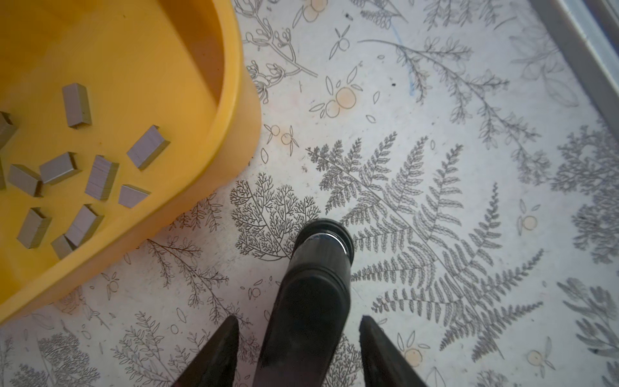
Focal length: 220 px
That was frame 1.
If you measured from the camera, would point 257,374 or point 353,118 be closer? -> point 257,374
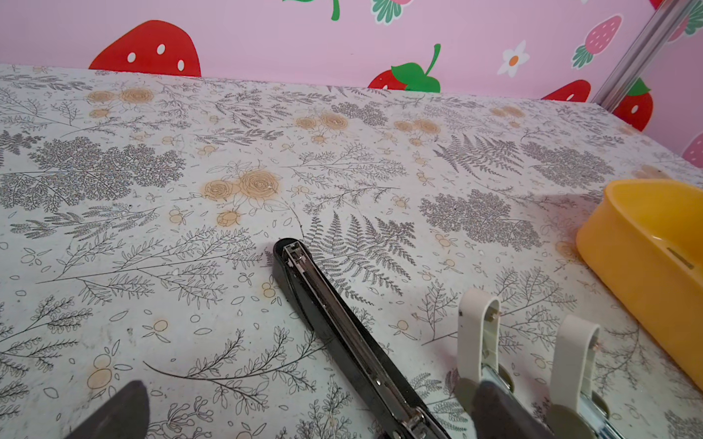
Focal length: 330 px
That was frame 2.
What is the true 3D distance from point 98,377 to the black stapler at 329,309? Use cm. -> 14.6
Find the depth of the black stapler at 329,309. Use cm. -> 22.8
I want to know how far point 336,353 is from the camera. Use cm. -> 22.0
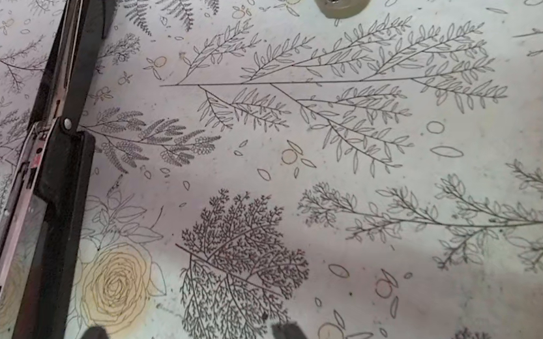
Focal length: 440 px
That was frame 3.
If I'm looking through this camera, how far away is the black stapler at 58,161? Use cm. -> 22.5
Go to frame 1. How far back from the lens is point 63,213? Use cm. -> 15.9
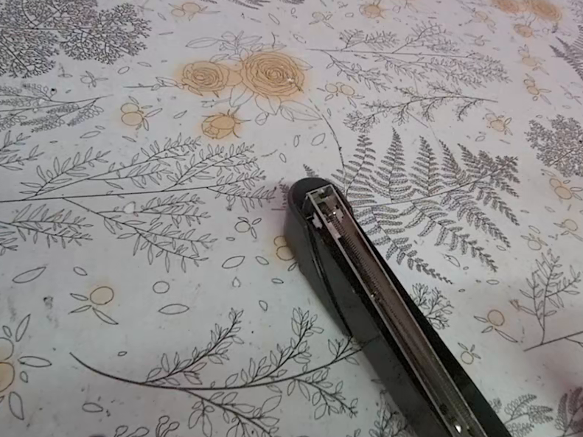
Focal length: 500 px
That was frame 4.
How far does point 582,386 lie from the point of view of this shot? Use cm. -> 22.0
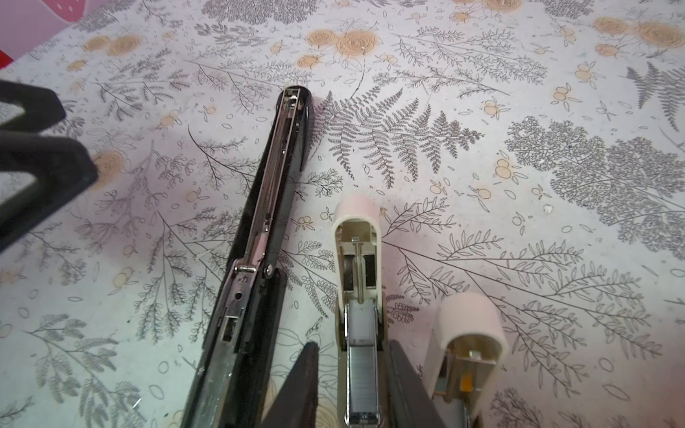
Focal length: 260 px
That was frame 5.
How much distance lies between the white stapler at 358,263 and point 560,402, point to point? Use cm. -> 12.3
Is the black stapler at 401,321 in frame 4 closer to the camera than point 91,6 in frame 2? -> Yep.
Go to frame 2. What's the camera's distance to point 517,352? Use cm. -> 27.9
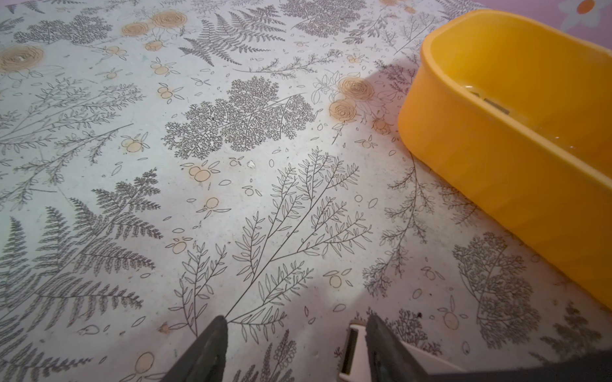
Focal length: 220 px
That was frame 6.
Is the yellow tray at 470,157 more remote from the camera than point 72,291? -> Yep.
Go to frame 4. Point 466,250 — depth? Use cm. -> 25.5
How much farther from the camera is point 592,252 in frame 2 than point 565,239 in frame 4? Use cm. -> 8.8
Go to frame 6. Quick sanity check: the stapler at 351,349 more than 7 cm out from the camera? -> Yep.
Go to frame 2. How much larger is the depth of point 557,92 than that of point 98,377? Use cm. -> 57.0
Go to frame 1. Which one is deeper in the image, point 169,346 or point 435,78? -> point 169,346
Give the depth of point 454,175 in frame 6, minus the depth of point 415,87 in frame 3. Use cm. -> -3.9
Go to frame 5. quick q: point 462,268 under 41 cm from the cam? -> Yep.
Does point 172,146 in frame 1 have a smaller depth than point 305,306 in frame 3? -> Yep.
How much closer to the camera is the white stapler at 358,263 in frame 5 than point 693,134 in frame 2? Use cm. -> 55.6
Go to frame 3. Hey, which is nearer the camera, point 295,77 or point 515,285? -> point 515,285
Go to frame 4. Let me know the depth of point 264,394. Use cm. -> 20.3
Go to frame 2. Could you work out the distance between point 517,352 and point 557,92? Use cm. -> 66.7
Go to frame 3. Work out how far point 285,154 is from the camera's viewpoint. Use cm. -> 21.3
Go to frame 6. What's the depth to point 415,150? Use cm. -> 18.9
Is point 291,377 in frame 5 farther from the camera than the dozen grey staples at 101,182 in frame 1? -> Nope.
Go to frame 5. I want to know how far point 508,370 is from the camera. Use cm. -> 14.1
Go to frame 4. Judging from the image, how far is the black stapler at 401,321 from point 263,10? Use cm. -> 24.5
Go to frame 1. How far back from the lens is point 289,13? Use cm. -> 13.6
